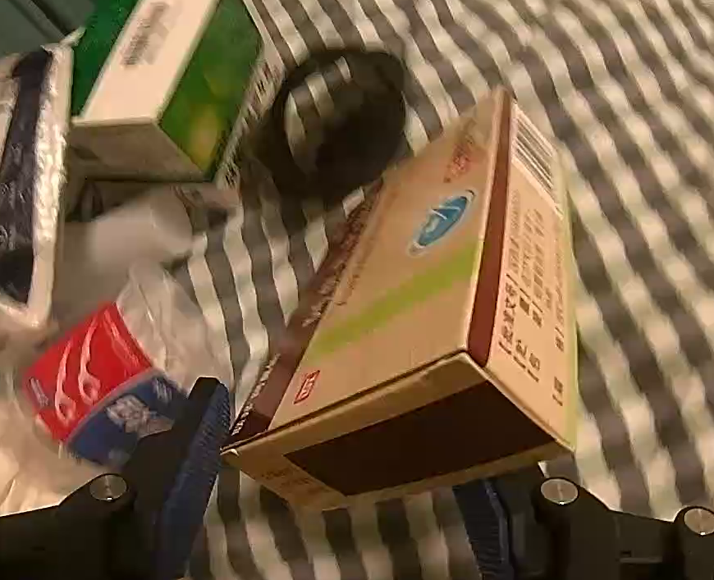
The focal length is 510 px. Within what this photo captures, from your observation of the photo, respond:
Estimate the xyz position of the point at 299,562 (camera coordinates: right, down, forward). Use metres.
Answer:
(-0.017, 0.086, 0.143)

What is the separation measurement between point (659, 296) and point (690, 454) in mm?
51

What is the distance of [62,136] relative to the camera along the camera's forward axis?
155mm

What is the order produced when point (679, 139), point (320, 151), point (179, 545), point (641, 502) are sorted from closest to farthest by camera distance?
point (179, 545), point (641, 502), point (679, 139), point (320, 151)

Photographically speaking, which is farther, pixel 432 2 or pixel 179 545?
pixel 432 2

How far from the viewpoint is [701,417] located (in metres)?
0.121

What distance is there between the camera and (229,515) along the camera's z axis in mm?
157

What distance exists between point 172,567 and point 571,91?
0.200 metres

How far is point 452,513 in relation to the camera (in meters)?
0.136

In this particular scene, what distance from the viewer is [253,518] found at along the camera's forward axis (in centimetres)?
15.4

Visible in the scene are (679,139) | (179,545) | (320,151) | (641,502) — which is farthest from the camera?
(320,151)

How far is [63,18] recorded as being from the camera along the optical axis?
160.5 centimetres

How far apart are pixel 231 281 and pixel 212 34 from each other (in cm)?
9.8

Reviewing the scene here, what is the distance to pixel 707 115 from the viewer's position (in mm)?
154

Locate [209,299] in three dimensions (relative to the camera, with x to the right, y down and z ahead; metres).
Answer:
(-0.059, 0.004, 0.197)

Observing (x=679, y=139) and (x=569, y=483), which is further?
(x=679, y=139)

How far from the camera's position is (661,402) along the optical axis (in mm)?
128

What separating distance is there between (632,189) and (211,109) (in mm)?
159

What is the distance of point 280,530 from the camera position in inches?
5.89

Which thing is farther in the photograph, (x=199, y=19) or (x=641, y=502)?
(x=199, y=19)

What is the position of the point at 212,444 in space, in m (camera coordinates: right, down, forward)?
(-0.028, 0.031, 0.095)

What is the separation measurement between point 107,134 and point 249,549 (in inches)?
6.04

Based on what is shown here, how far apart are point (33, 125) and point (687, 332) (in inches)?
9.24
